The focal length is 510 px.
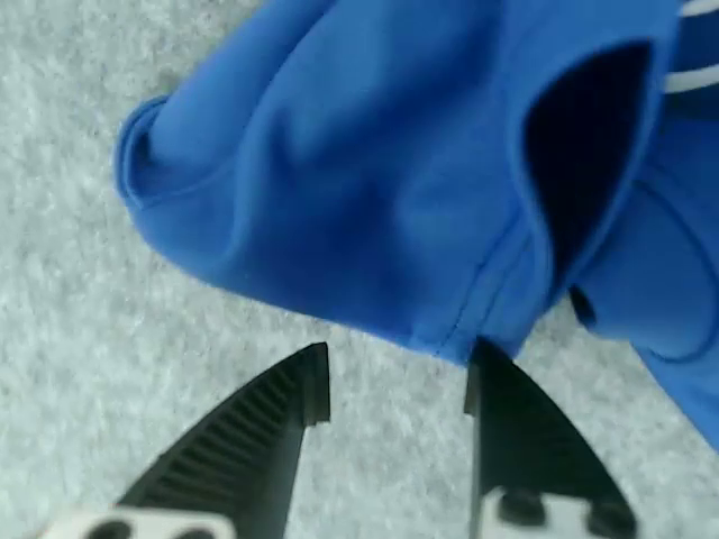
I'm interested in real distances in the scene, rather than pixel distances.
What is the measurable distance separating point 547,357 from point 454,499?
5.7cm

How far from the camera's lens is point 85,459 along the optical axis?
209 mm

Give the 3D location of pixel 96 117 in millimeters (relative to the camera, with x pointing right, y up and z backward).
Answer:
(-82, 48, -160)

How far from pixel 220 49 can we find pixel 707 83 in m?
0.117

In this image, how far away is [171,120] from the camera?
14.0cm

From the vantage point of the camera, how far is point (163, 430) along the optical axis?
191 mm

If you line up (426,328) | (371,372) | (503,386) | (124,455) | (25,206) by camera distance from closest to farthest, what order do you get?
(503,386) → (426,328) → (371,372) → (25,206) → (124,455)

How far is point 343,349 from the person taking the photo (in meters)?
0.158

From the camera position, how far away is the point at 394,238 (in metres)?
0.132

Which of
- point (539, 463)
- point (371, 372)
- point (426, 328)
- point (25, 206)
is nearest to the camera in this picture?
point (539, 463)

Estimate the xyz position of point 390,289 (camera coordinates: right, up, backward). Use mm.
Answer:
(9, -5, -136)

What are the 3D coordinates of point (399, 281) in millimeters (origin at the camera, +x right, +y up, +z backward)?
(11, -3, -134)

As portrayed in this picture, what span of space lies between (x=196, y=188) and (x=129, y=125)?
0.034m

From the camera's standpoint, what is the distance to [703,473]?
13.6 cm

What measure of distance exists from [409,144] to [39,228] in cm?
13.8

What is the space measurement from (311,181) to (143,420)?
12.3cm

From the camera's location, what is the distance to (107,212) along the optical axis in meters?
0.170

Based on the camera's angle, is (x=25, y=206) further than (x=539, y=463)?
Yes

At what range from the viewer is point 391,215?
0.430ft

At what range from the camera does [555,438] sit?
0.092 metres

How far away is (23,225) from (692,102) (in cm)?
20.7

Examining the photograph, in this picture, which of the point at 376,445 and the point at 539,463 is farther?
the point at 376,445

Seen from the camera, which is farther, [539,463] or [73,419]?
[73,419]
